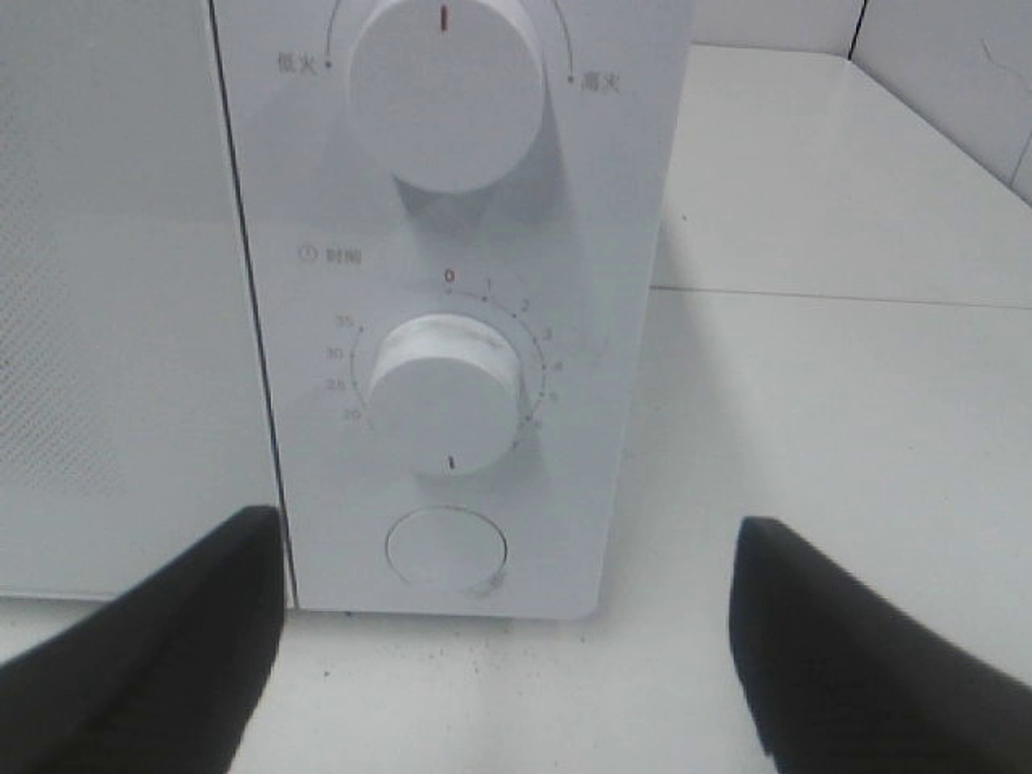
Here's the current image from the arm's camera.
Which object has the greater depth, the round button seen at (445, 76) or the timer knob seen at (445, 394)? The timer knob is further away.
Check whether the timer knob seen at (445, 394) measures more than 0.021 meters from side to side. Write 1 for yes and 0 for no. 1
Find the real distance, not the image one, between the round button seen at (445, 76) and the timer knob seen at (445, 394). roughly 2.8 inches
